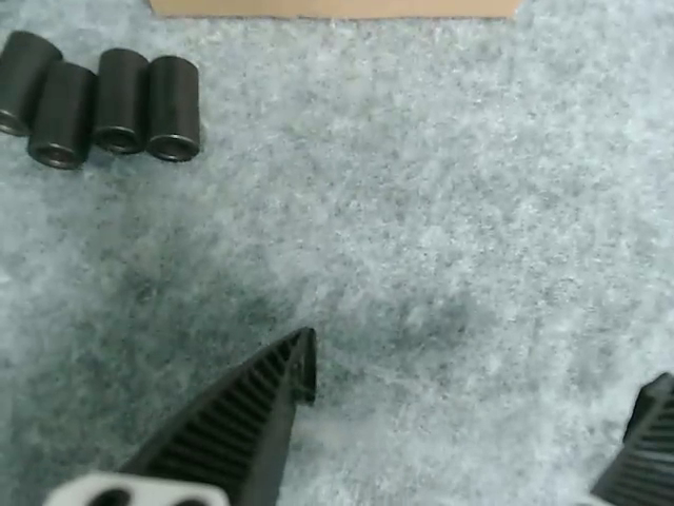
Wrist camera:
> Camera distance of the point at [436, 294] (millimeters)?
159 millimeters.
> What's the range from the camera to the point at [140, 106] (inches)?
6.4 inches.
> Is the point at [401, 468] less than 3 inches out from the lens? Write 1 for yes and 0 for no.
0
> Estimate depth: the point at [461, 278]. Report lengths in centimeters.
16.2 centimeters.
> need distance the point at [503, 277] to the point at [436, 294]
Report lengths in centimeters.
2.5 centimeters.
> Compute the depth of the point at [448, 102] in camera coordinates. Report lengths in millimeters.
186 millimeters.
